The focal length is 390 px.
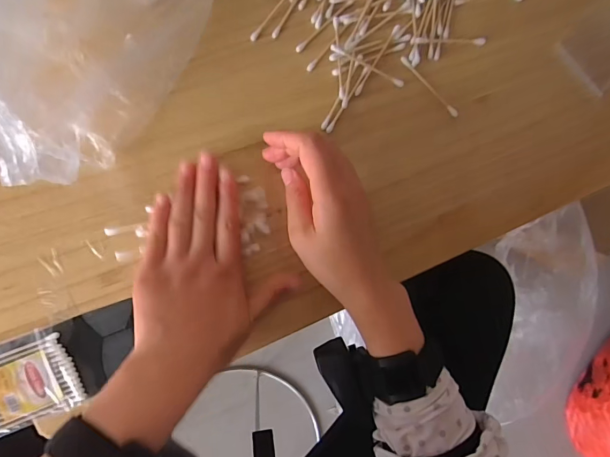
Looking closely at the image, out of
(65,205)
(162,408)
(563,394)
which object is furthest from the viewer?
(563,394)

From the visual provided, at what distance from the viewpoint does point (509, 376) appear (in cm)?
70.2

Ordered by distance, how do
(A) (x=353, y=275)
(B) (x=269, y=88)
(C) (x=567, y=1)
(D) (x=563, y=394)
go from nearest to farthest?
(A) (x=353, y=275) < (B) (x=269, y=88) < (C) (x=567, y=1) < (D) (x=563, y=394)

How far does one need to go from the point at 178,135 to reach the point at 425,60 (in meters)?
0.228

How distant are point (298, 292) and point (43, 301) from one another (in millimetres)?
196

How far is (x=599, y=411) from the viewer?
900mm

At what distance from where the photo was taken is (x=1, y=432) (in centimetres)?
28.9

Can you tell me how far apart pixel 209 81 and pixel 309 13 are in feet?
0.345

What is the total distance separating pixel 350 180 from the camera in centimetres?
29.4

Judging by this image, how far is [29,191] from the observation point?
12.33 inches

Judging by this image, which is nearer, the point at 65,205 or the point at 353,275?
the point at 353,275

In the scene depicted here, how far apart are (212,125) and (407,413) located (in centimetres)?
27.7

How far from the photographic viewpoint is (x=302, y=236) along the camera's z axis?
284 mm

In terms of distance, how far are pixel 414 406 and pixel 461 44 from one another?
321mm

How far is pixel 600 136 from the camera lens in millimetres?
385

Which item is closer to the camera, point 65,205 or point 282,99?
point 65,205

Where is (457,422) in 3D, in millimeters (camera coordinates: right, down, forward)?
(115, 146, 282)

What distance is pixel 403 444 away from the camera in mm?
283

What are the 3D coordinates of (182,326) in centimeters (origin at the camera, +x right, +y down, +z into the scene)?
(-8.6, 6.9, 27.6)

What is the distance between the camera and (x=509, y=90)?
0.380 m

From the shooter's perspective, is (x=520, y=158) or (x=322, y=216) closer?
(x=322, y=216)

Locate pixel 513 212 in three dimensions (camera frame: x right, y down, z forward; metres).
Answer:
(0.201, -0.015, 0.373)

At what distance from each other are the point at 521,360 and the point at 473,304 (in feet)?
1.414
